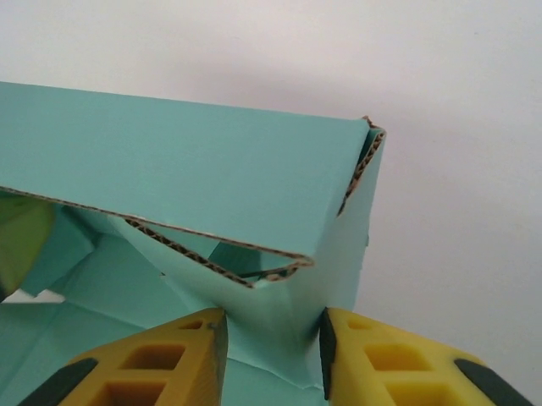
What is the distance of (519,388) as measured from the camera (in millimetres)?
141

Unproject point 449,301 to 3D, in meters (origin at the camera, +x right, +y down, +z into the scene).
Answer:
(0.086, 0.048, 0.159)

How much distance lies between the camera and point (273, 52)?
0.241 meters

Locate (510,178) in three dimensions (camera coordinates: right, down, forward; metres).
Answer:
(0.125, -0.012, 0.172)

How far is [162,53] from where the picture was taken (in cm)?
27.0

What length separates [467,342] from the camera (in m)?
0.152

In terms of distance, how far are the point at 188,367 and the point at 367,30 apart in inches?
9.41

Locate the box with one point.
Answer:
[195,161]

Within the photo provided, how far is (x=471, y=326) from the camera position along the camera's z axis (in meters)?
0.154

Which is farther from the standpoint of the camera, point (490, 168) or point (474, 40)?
point (474, 40)

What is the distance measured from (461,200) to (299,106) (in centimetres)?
11.3

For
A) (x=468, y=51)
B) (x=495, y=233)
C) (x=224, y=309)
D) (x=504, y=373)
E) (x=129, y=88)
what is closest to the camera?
(x=224, y=309)

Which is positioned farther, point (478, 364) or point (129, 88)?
point (129, 88)

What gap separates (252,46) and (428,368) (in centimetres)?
24.3

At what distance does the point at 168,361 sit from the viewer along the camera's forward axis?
2.89 inches

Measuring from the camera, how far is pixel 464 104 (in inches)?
7.58

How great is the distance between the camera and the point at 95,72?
0.282 metres

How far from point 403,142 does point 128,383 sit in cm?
18.2
